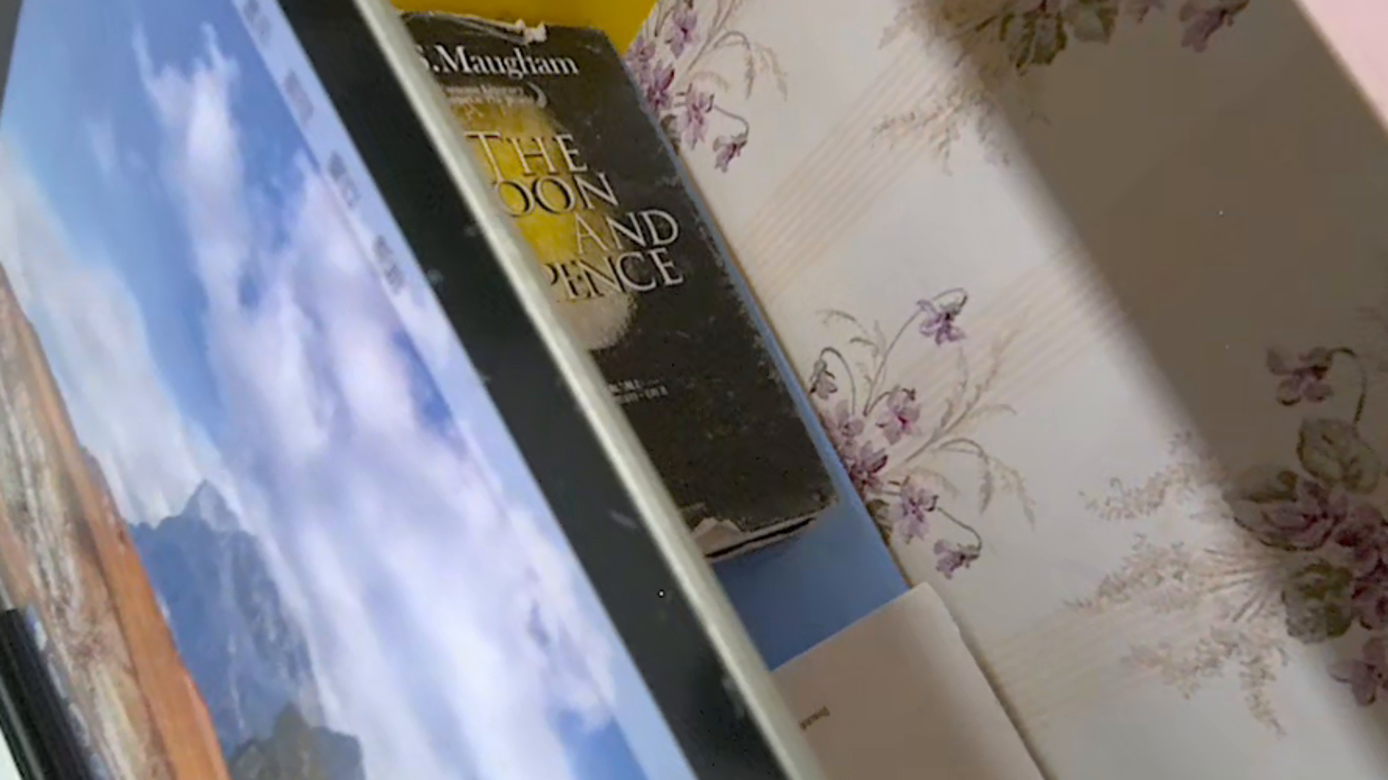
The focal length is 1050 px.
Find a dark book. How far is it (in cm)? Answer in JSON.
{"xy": [554, 117], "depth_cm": 40.8}
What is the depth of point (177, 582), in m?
0.18
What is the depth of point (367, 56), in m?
0.11
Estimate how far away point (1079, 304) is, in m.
0.40
